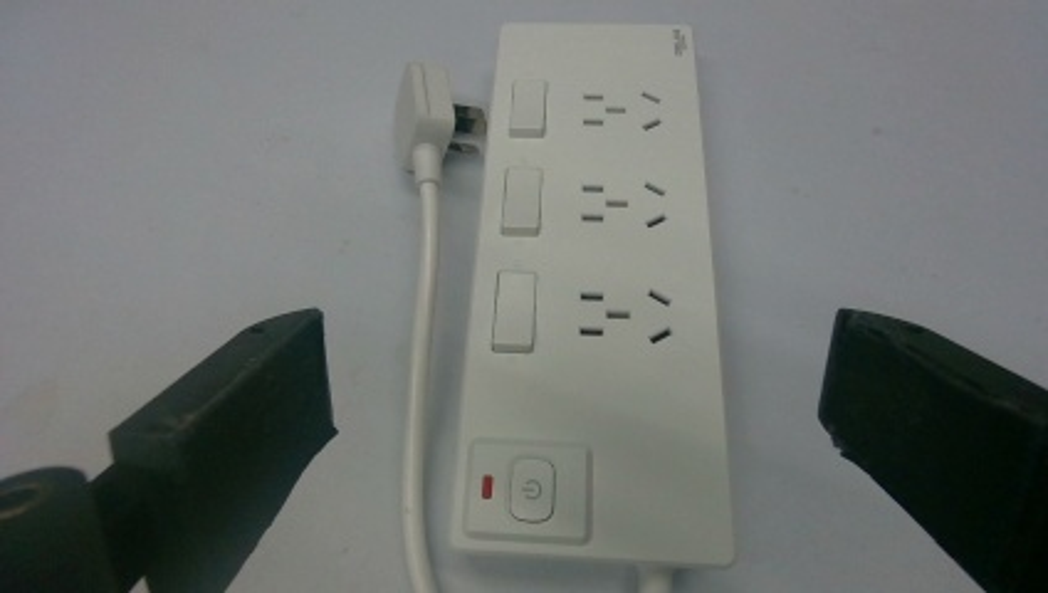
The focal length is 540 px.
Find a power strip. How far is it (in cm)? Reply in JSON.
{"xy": [591, 475], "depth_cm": 16.5}
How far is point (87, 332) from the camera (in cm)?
21.7
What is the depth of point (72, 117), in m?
0.260
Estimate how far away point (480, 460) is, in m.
0.166
